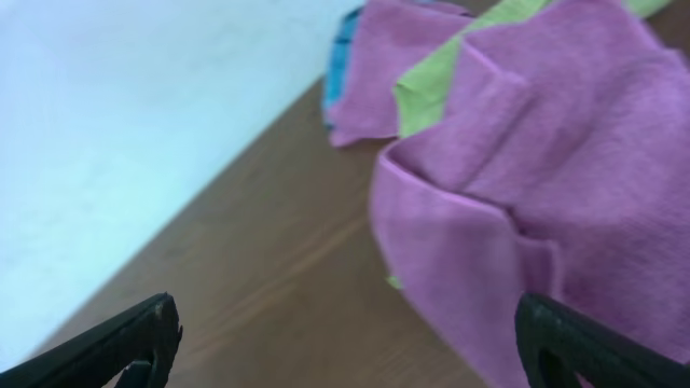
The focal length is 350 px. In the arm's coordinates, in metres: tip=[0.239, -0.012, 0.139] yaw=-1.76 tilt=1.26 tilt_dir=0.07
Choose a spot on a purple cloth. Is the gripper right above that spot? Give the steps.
Purple cloth: at (530, 197)
Spot straight below the gripper: below the picture
Gap right in the picture ≈ 0.048 m
Gap up in the picture ≈ 0.112 m
Picture right, in the arm's axes = (cos(yaw), sin(yaw)) = (cos(-1.76), sin(-1.76)) = (-0.188, -0.982)
Picture up, in the arm's axes = (-sin(yaw), cos(yaw)) = (0.982, -0.188)
Move = gap right × picture right + gap up × picture up = 0.048 × (-0.188, -0.982) + 0.112 × (0.982, -0.188) = (0.101, -0.068) m
Target = tip + move = (0.239, -0.012) + (0.101, -0.068) = (0.340, -0.080) m
Distance to move = √(0.101² + (-0.068)²) = 0.122 m
Lined up (within 0.02 m)? 0.122 ≥ 0.02, so no
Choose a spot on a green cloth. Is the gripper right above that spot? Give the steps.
Green cloth: at (423, 86)
Spot straight below the gripper: below the picture
Gap right in the picture ≈ 0.010 m
Gap up in the picture ≈ 0.243 m
Picture right, in the arm's axes = (cos(yaw), sin(yaw)) = (cos(-1.76), sin(-1.76)) = (-0.188, -0.982)
Picture up, in the arm's axes = (-sin(yaw), cos(yaw)) = (0.982, -0.188)
Move = gap right × picture right + gap up × picture up = 0.010 × (-0.188, -0.982) + 0.243 × (0.982, -0.188) = (0.237, -0.056) m
Target = tip + move = (0.239, -0.012) + (0.237, -0.056) = (0.476, -0.068) m
Distance to move = √(0.237² + (-0.056)²) = 0.244 m
Lined up (within 0.02 m)? 0.244 ≥ 0.02, so no
